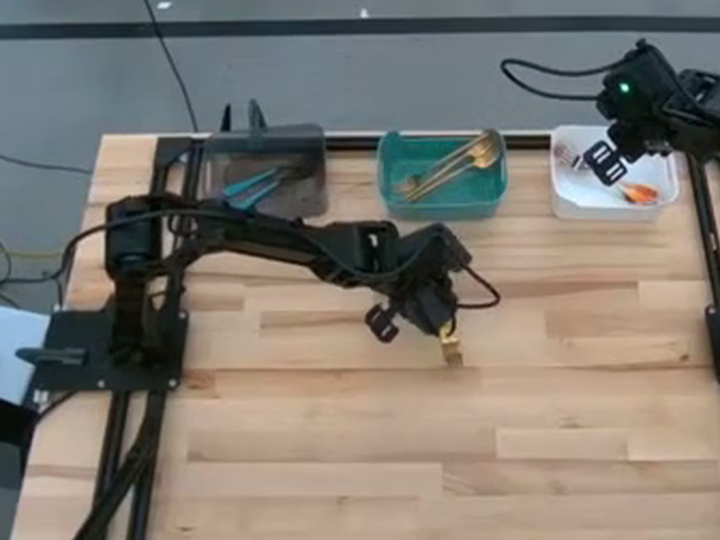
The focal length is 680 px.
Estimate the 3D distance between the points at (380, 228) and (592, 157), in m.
0.29
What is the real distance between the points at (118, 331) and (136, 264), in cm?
23.5
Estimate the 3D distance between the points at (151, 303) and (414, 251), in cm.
37.1
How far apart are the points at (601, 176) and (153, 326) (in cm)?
62.7
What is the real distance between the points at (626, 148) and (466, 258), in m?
0.26
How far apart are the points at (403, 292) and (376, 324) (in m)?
0.09
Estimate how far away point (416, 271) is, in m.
0.87
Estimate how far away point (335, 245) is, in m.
0.82
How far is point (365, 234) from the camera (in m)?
0.85
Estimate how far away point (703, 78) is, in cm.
77.4
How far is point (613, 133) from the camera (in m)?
0.92
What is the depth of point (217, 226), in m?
0.71
